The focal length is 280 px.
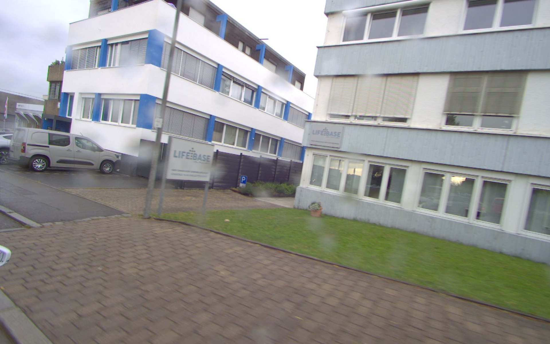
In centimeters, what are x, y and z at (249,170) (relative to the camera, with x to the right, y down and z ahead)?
(-156, -52, 1663)

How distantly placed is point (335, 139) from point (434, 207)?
4.64 m

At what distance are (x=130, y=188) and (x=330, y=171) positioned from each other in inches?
329

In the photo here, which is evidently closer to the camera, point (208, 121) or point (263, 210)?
point (263, 210)

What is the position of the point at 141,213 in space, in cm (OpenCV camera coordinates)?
(-354, 86, 740)

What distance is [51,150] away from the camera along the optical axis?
40.5ft

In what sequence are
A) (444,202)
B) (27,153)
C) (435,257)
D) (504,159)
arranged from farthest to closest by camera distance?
(27,153), (444,202), (504,159), (435,257)

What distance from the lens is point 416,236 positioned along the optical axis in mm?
9702

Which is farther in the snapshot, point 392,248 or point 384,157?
point 384,157

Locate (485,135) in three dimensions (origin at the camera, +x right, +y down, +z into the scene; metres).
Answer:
(7.10, -1.46, 9.59)

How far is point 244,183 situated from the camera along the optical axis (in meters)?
15.1

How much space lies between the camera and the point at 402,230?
35.7 ft

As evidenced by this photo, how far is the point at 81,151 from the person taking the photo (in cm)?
1335

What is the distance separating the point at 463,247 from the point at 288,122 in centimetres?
1916

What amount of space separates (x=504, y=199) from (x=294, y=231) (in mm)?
7484

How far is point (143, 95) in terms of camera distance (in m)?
14.7

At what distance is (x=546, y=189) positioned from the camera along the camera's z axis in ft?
29.0

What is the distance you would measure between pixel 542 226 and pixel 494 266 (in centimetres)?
430

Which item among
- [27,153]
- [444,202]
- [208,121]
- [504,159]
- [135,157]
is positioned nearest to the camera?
[504,159]

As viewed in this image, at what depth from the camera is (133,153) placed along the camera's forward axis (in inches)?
592

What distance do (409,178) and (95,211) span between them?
10.4 meters

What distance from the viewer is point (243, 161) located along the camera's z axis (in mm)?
16005

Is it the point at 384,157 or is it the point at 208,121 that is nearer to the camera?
the point at 384,157
